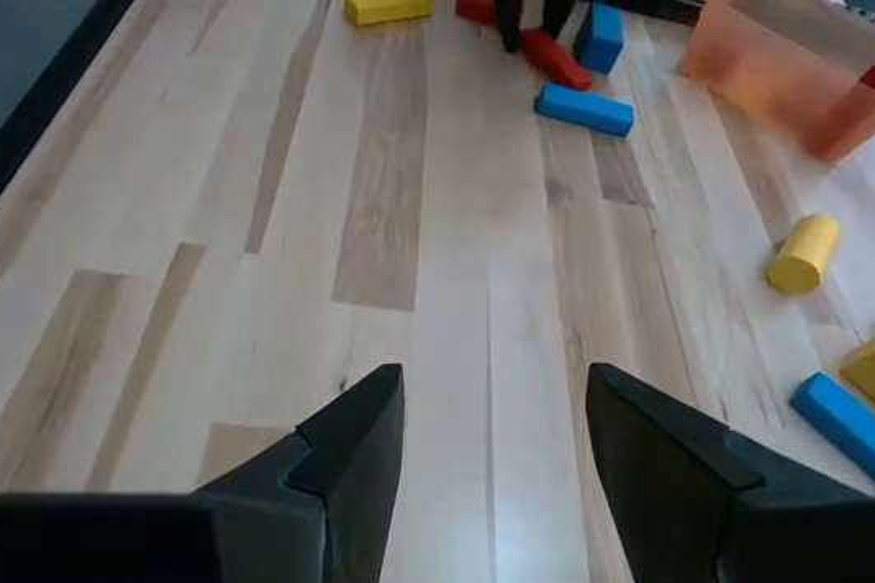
[request] Along the approach direction, how far is the red block at (x=549, y=58) past the fingertips? Give it in m.
[reply] Approximately 0.399 m.
[request] Must the jaws be moved left so they line up with the red block at (x=549, y=58)? Return a boolean.
[reply] False
[request] Determine the axial distance between the fingertips and the blue block at (x=585, y=108). Give it in m.
[reply] That'd be 0.345 m.
[request] Tell me whether the jaws would still fall short of the grainy-faced yellow block at (x=800, y=262) once pushed 0.4 m along their axis. Return a boolean.
[reply] False
[request] Is the blue block at (x=585, y=108) to the gripper's left or to its right?
[reply] right
